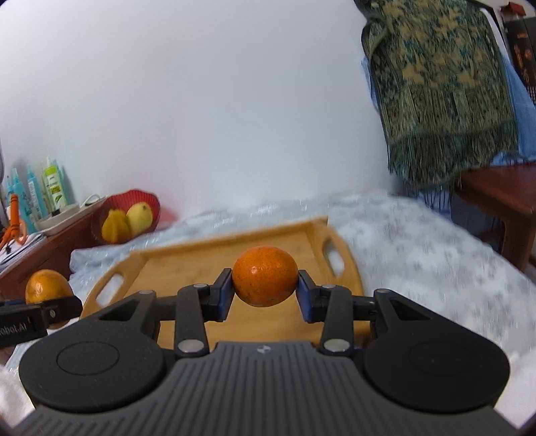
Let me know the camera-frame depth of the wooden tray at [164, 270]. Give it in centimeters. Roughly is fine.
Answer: That's 40cm.
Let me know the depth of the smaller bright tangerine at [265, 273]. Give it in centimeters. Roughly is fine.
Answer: That's 12cm.
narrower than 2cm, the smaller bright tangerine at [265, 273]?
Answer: No
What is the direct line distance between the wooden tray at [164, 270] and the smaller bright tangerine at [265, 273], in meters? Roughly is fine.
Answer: Approximately 0.33m.
